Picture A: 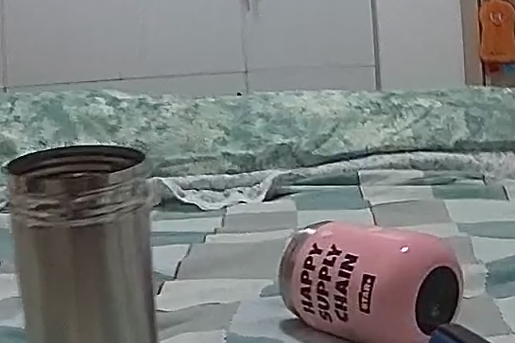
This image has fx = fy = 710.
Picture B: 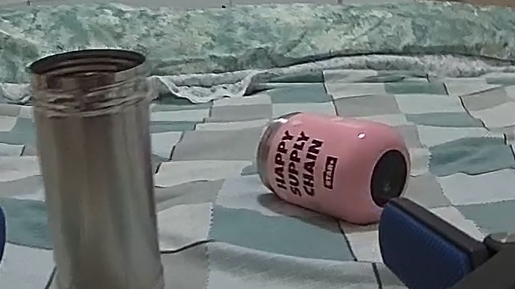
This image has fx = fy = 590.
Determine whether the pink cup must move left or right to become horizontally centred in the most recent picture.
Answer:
left
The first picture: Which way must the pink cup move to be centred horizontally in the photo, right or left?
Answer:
left
